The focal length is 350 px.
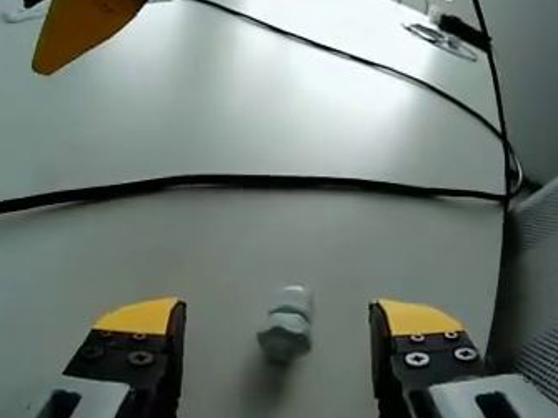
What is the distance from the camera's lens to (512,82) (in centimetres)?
179.9

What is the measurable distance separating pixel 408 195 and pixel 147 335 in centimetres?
23.1

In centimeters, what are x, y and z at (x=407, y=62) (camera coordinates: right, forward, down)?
(24.3, 58.9, -26.7)

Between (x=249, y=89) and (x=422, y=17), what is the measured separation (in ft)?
4.760

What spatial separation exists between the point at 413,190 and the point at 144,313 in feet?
0.751

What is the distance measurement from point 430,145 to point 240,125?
8.02 inches

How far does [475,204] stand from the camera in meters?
0.286

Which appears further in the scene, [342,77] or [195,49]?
[342,77]

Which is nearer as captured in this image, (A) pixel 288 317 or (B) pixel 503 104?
(A) pixel 288 317

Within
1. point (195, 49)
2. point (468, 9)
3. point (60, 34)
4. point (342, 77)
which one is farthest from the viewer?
point (468, 9)

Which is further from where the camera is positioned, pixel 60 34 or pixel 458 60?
pixel 458 60

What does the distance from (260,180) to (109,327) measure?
6.08 inches

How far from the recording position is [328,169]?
26.4 centimetres

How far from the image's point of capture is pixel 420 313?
0.348 feet

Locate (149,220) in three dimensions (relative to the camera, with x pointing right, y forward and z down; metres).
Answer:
(-0.070, 0.184, 0.008)

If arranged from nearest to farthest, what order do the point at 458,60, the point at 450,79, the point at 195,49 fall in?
the point at 195,49 < the point at 450,79 < the point at 458,60

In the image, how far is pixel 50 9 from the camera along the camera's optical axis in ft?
0.351

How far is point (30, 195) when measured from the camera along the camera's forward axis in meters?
0.166

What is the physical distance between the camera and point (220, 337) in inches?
5.91

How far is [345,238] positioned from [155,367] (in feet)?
0.515

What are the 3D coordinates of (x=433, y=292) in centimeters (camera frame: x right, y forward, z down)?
(9.4, 20.0, 5.4)

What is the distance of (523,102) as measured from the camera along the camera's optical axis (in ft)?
5.946

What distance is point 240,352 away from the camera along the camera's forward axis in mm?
148
